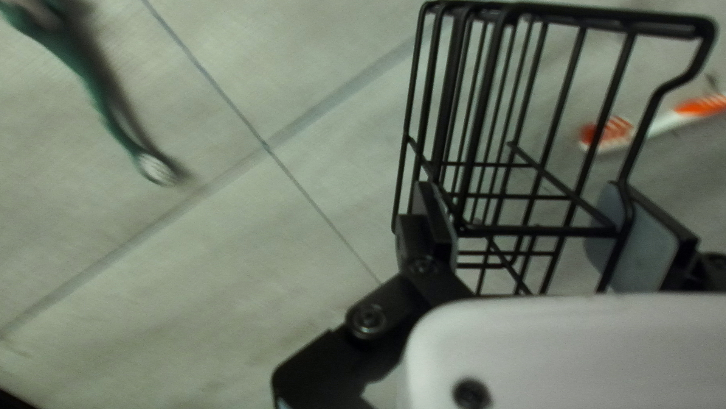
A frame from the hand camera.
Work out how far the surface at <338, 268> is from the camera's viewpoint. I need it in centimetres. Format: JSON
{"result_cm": 30.9}

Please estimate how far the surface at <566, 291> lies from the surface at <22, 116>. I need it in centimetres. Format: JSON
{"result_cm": 40.6}

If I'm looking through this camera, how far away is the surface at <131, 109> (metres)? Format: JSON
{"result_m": 0.237}

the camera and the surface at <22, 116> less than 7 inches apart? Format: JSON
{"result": false}

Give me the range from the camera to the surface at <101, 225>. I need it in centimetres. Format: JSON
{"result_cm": 27.0}

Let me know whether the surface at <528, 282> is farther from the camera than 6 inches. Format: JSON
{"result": true}

